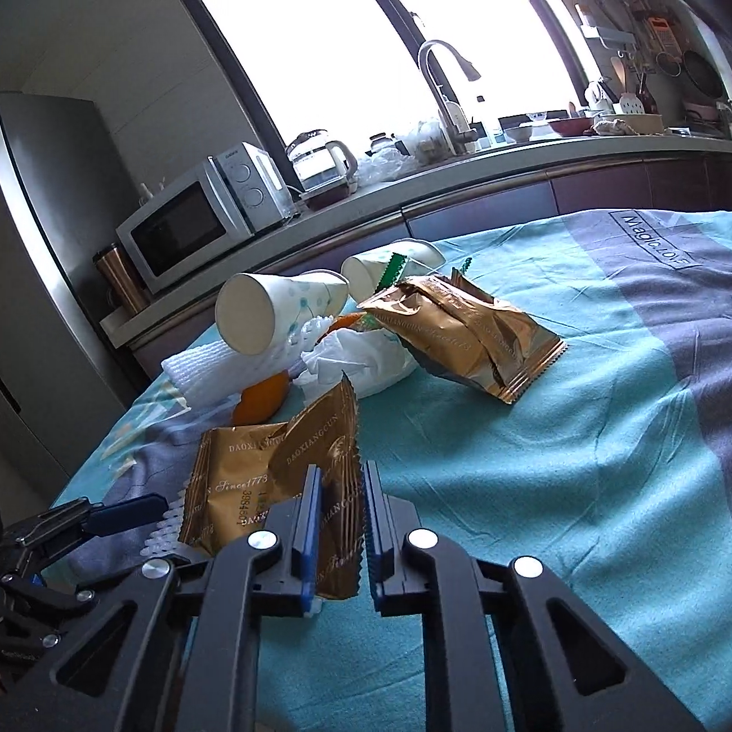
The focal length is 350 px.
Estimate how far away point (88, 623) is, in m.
0.045
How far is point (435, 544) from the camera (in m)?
0.074
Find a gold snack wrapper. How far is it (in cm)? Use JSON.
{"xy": [468, 337], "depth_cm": 16.4}
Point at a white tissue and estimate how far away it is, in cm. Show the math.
Position in the image: (374, 362)
Edge pixels: (334, 331), (367, 395)
Size in pixels = sqrt((367 - 334)^2 + (395 - 331)^2) = 72 px
Physical size ≈ 4.1 cm
Depth = focal length * physical size / size in pixels = 350 * 4.1 / 72 = 19.9 cm
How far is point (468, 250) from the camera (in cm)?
34.2
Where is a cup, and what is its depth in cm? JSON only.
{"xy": [258, 308], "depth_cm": 20.8}
